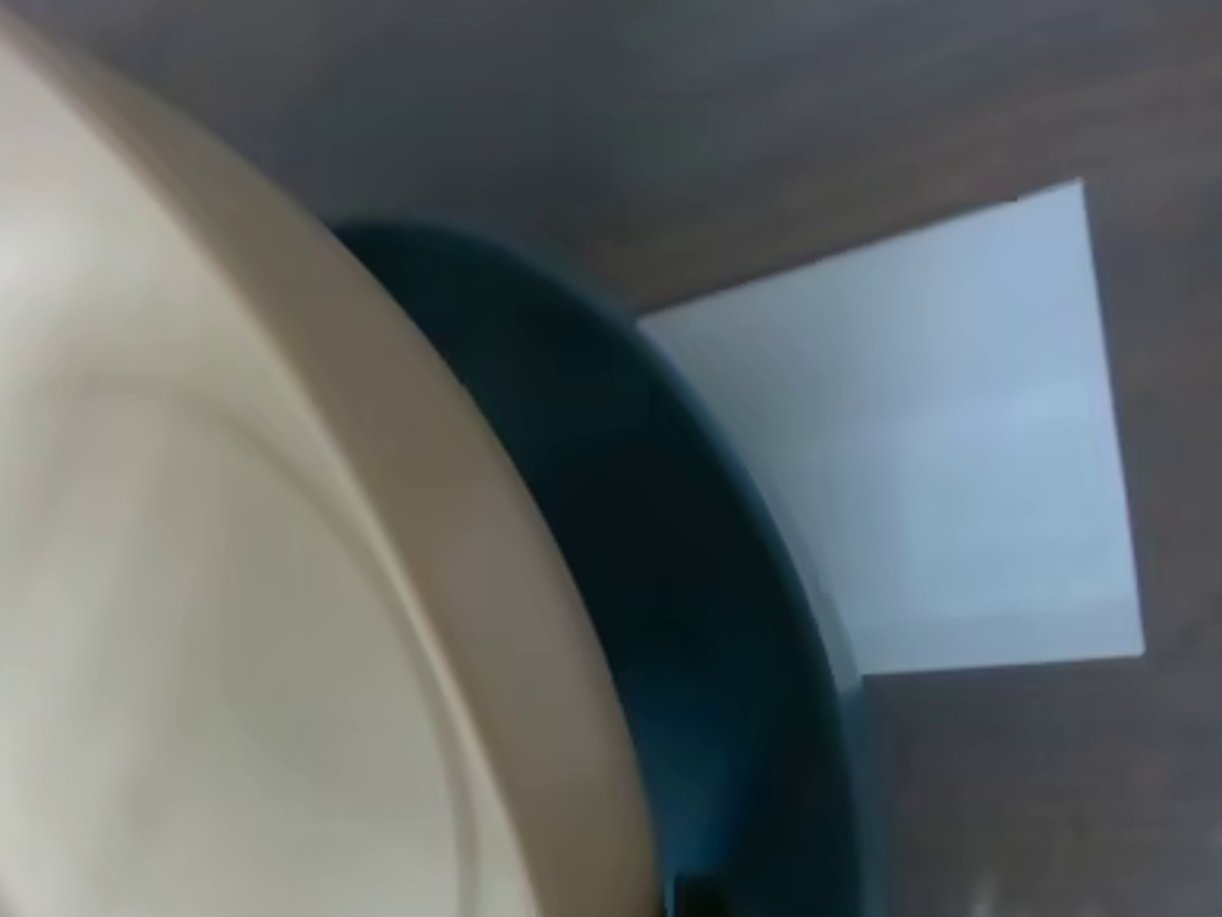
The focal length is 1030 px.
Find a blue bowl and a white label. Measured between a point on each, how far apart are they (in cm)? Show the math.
Blue bowl: at (748, 631), depth ≈ 17.6 cm
White label: at (930, 442), depth ≈ 17.0 cm
Difference across the image ≈ 4.4 cm
Depth difference = 17.6 - 17.0 = 0.6 cm
Straight-line distance = √(difference across the image² + depth difference²) = √(4.4² + 0.6²) = 4.4 cm
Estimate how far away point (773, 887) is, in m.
0.173
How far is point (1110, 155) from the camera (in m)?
0.155
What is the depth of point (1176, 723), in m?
0.150
